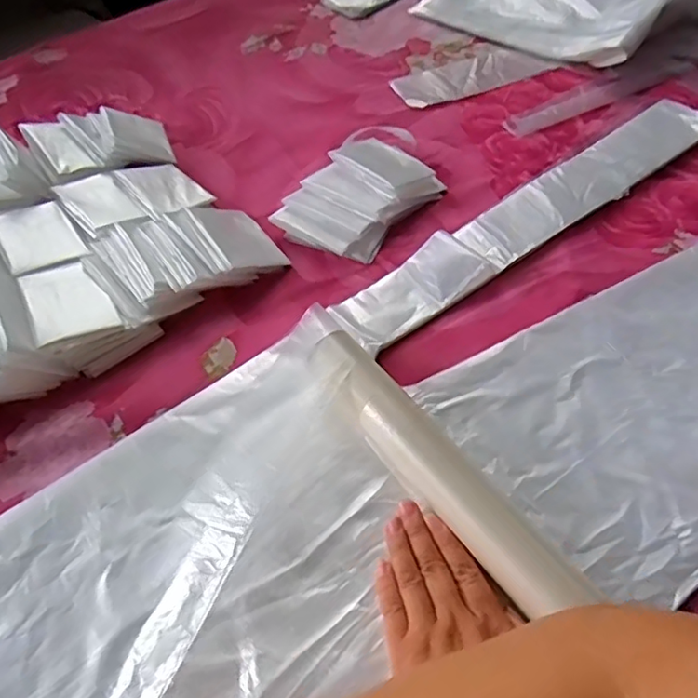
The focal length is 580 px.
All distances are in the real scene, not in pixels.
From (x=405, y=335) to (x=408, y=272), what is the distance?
6.2cm

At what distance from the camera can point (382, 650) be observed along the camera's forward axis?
0.332 m

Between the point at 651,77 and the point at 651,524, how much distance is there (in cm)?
50.7

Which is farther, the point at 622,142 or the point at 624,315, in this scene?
the point at 622,142

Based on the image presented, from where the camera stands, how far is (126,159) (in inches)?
22.26

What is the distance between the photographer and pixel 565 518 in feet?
1.224

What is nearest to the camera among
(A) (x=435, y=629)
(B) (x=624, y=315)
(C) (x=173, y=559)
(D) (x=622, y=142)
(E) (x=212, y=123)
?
(A) (x=435, y=629)

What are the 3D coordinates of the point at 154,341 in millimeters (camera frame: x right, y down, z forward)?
(-158, -6, 473)

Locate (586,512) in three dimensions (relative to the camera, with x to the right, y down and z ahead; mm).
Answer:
(153, 105, 375)

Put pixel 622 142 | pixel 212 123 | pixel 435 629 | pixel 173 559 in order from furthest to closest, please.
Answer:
1. pixel 212 123
2. pixel 622 142
3. pixel 173 559
4. pixel 435 629

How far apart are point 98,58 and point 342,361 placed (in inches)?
21.41

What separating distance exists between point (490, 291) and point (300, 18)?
493 mm

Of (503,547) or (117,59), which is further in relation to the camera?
(117,59)

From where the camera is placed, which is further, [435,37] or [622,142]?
[435,37]

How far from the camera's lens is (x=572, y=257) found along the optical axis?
0.500m

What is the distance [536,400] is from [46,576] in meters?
0.349

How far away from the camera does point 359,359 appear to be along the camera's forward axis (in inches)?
16.12

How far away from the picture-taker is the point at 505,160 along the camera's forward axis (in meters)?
0.572

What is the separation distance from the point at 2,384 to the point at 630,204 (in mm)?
541

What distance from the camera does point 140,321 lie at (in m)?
0.462

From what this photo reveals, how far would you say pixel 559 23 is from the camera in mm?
676

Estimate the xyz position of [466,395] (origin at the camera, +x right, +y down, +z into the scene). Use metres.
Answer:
(0.087, 0.034, 0.432)

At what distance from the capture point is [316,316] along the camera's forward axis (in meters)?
0.431
